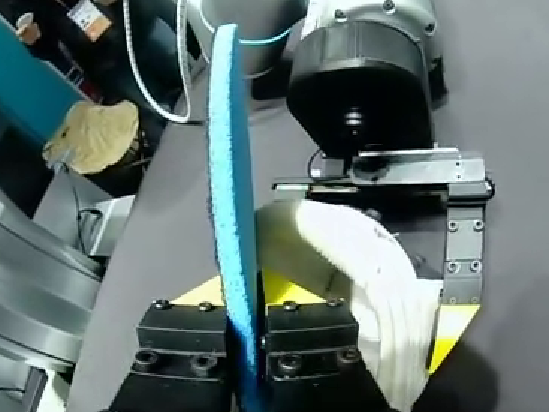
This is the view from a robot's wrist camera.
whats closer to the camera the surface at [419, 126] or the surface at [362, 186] the surface at [419, 126]
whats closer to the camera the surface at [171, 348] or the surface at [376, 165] the surface at [171, 348]
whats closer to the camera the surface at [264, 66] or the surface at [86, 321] the surface at [264, 66]
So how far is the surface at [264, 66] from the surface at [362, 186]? approx. 21.5cm
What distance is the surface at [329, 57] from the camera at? approx. 11.7cm
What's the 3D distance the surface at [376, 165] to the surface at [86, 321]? approx. 68.8cm
